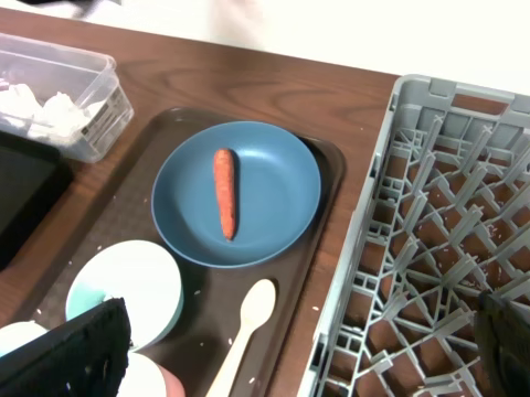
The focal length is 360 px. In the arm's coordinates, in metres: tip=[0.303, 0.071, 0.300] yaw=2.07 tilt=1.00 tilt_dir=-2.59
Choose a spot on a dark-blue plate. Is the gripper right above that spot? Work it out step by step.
Dark-blue plate: at (277, 172)
Where the gripper would land: below the image
Error right in the image ≈ -0.047 m
Error up in the image ≈ 0.267 m
Image right, in the arm's axes = (cos(yaw), sin(yaw)) = (cos(2.07), sin(2.07)) = (-0.479, 0.878)
Image up, in the arm's axes = (-sin(yaw), cos(yaw)) = (-0.878, -0.479)
Move = error right × image right + error up × image up = -0.047 × (-0.479, 0.878) + 0.267 × (-0.878, -0.479) = (-0.212, -0.169) m
Target = tip + move = (0.303, 0.071) + (-0.212, -0.169) = (0.091, -0.098) m
Distance to move = √((-0.212)² + (-0.169)²) = 0.271 m
Lined up (within 0.02 m)? 0.271 ≥ 0.02, so no
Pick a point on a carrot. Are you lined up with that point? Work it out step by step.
Carrot: at (223, 167)
Where the gripper would land: below the image
Error right in the image ≈ -0.116 m
Error up in the image ≈ 0.263 m
Image right, in the arm's axes = (cos(yaw), sin(yaw)) = (cos(2.07), sin(2.07)) = (-0.479, 0.878)
Image up, in the arm's axes = (-sin(yaw), cos(yaw)) = (-0.878, -0.479)
Move = error right × image right + error up × image up = -0.116 × (-0.479, 0.878) + 0.263 × (-0.878, -0.479) = (-0.175, -0.228) m
Target = tip + move = (0.303, 0.071) + (-0.175, -0.228) = (0.128, -0.157) m
Distance to move = √((-0.175)² + (-0.228)²) = 0.287 m
Lined up (within 0.02 m)? 0.287 ≥ 0.02, so no
